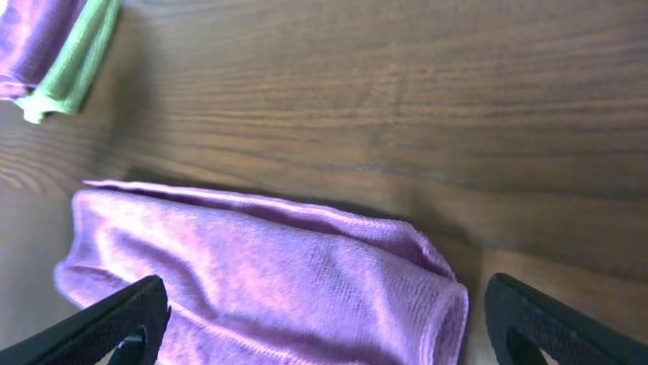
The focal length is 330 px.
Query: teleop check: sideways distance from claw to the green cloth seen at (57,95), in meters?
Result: 0.299 m left
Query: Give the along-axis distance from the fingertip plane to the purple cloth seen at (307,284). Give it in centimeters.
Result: 6.0 cm
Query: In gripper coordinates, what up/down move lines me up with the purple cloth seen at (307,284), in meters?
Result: 0.048 m down
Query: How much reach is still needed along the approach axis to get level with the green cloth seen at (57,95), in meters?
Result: 0.299 m
